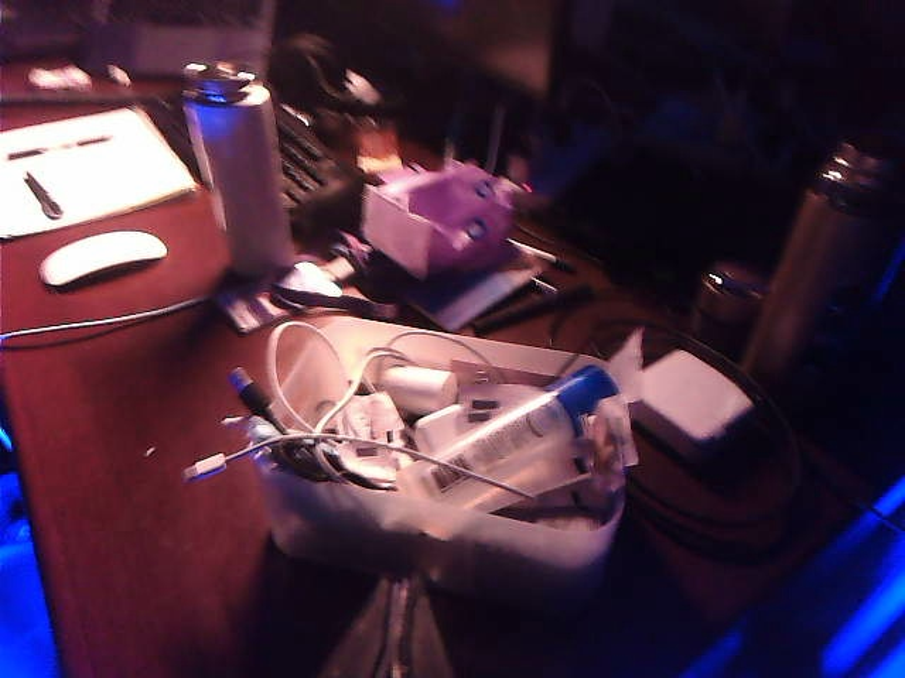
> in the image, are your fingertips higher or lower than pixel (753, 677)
Higher.
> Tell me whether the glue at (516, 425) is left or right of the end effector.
Right.
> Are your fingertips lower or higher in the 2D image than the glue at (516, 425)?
Lower.
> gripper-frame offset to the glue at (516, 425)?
Right: 3.8 centimeters; down: 17.1 centimeters; forward: 24.6 centimeters.
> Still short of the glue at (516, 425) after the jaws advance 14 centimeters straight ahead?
Yes.
